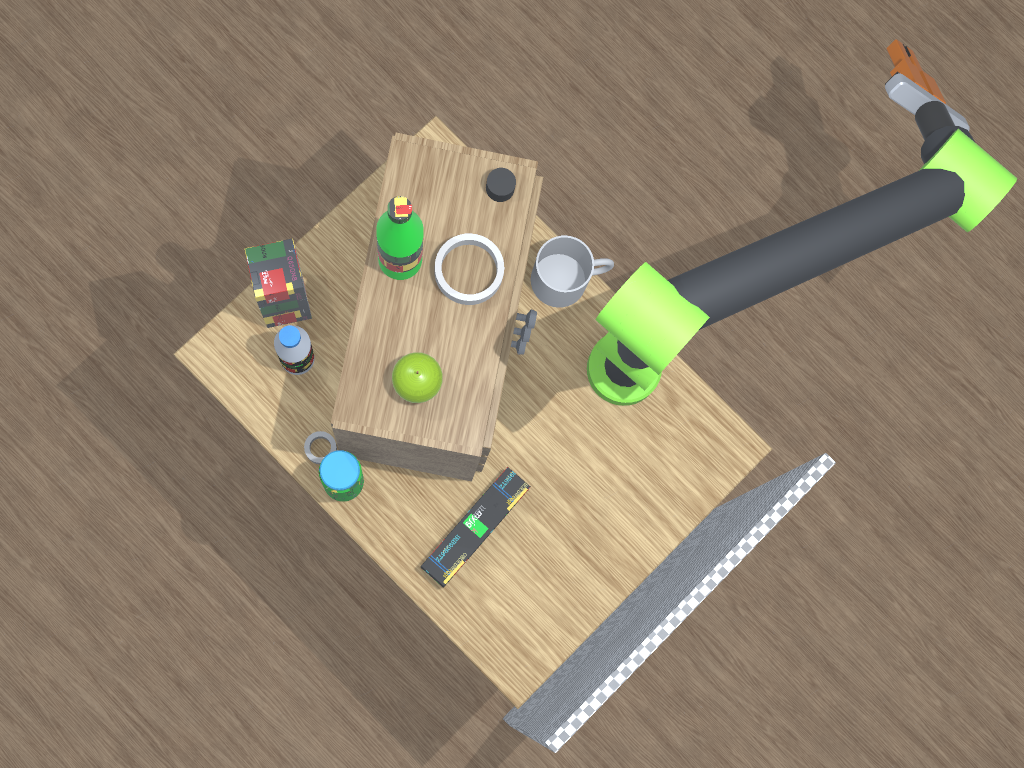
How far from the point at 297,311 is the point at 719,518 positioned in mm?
892

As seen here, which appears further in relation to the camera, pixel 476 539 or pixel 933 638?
pixel 933 638

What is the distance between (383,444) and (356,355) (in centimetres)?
13.3

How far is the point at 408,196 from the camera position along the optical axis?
2050mm

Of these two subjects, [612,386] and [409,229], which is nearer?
[409,229]

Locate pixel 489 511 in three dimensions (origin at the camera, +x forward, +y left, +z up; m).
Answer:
(2.216, 0.033, -0.189)

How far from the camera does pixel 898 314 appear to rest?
315.8cm

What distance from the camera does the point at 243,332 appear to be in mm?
2278

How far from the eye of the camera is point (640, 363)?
6.474ft

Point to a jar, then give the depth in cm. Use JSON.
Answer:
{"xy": [341, 475], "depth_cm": 210.7}

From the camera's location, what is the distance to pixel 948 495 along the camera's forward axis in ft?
10.15

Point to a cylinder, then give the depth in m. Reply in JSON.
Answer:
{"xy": [500, 184], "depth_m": 2.032}

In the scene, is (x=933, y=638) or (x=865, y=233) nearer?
(x=865, y=233)

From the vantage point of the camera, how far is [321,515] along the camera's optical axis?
3.00 metres

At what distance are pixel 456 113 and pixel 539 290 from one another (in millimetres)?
1002

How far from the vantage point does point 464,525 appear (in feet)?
7.25

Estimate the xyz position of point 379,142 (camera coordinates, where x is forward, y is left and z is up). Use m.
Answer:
(3.146, 0.279, 0.508)

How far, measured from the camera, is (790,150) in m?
3.21

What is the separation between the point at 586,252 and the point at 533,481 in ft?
1.17
